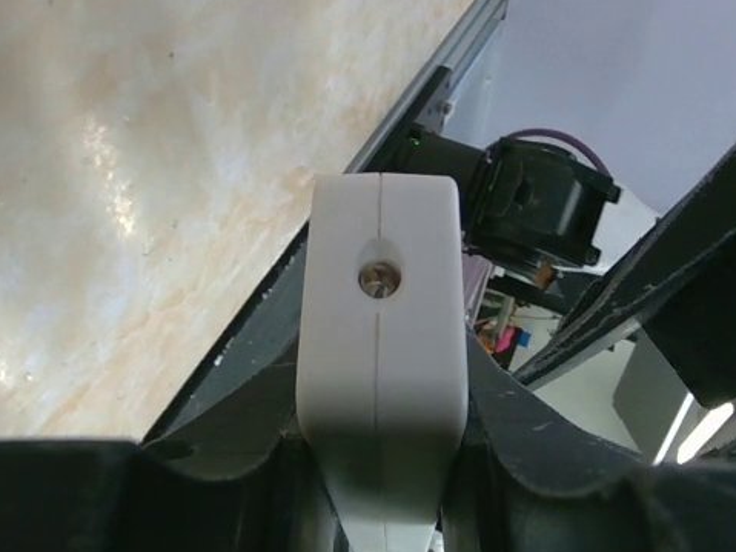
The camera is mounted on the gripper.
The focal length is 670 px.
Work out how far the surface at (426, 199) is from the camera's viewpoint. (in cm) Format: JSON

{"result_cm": 8.6}

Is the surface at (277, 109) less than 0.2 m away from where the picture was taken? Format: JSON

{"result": false}

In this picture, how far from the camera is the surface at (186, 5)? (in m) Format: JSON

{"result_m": 0.213}

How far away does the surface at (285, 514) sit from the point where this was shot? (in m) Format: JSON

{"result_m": 0.071}

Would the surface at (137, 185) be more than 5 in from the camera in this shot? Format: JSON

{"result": true}

